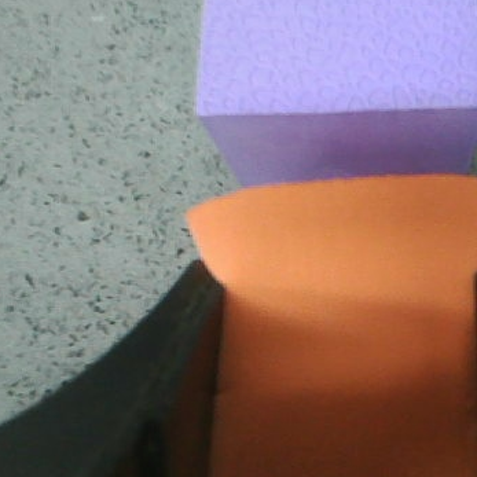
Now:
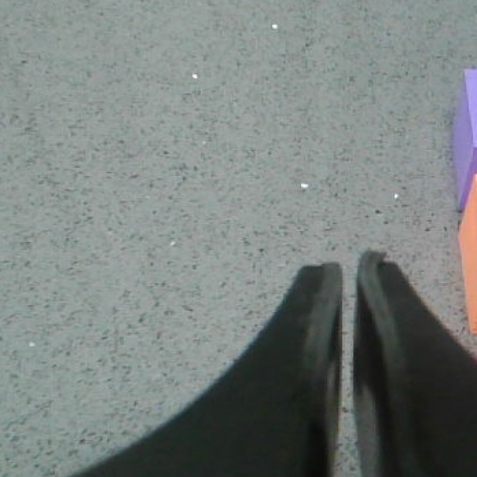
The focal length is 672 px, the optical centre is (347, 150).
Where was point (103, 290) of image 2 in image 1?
out of view
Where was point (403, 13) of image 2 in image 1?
out of view
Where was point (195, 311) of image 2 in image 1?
out of view
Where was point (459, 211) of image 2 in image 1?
hidden
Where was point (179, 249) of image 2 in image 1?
out of view
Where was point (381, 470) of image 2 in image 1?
on the gripper
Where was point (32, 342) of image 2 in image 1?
out of view
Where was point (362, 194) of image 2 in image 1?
[58, 177]
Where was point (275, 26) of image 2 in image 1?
out of view
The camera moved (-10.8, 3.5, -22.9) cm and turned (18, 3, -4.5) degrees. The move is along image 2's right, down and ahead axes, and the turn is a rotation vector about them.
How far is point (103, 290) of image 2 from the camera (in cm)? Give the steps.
In image 1: out of view, so can't triangulate
Depth by eye ≈ 37.0 cm
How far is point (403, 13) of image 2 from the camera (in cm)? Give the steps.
In image 1: out of view, so can't triangulate
Depth by eye ≈ 52.8 cm
